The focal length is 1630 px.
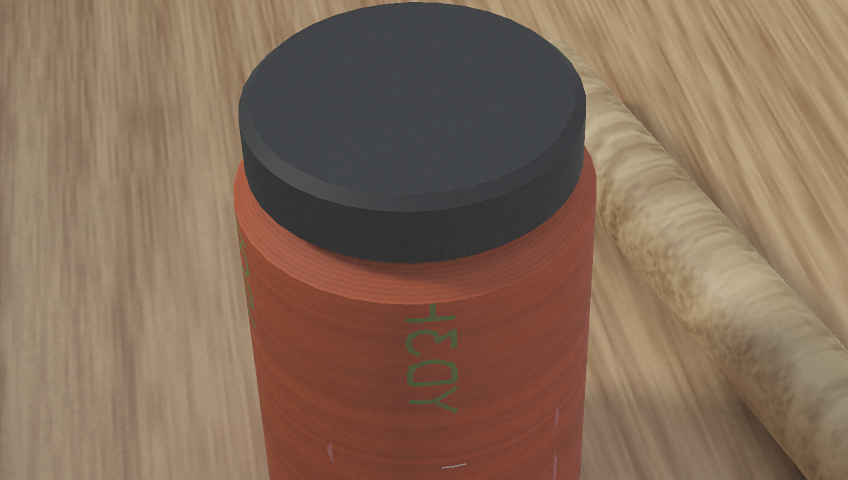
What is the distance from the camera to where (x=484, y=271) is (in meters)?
0.275

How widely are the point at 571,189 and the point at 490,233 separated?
0.81 inches

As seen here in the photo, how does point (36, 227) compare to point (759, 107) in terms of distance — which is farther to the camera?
point (759, 107)

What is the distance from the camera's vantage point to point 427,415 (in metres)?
0.290

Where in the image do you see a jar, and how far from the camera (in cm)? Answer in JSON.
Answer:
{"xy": [417, 248], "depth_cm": 26.8}

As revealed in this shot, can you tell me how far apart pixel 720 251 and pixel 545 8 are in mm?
149

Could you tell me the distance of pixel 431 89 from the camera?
0.285 metres

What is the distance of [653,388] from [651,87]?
12.0 cm

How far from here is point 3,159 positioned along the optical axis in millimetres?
453

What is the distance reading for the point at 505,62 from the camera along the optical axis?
29.0 cm

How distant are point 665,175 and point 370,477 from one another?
13.3cm

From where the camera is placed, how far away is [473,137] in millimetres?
274

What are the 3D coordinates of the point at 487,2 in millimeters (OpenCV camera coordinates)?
(20, -74, 507)

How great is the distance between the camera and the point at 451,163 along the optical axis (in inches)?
10.58

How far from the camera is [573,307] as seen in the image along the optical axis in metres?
0.295

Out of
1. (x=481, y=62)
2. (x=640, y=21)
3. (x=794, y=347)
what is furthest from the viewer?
(x=640, y=21)

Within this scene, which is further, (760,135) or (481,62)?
(760,135)

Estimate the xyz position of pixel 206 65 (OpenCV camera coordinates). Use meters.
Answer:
(-0.065, -0.052, 0.485)
